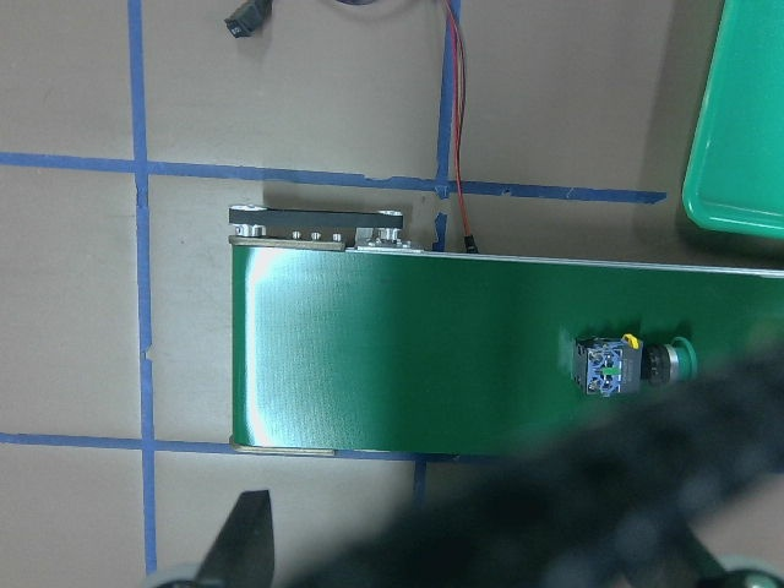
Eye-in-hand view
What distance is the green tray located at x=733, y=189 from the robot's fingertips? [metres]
Approximately 0.431m

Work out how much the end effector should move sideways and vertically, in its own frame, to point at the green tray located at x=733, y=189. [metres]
0.267m right / 0.113m up

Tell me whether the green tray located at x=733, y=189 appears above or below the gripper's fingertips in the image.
Above

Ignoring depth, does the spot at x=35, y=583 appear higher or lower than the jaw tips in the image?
Lower

